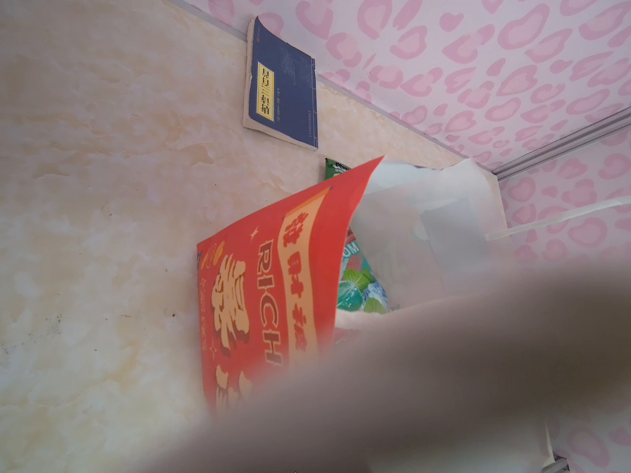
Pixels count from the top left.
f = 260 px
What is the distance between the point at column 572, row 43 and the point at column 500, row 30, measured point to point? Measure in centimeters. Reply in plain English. Straight-line distance, the point at column 572, row 43 to the point at column 500, row 30: 14.8 cm.
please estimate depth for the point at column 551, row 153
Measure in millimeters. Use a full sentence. From the viewpoint of this photo, the point at column 551, row 153 is 730 mm away.
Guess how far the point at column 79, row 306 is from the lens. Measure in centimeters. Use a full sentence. The point at column 79, row 306 lies at roughly 26.3 cm from the camera.
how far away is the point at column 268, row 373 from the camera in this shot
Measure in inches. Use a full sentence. The distance between the lens and the point at column 268, row 373 is 5.8 in.
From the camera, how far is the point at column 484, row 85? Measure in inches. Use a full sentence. Seen from the camera, the point at column 484, row 85 lies at a depth of 22.2 in.
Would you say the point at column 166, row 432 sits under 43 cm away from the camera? yes
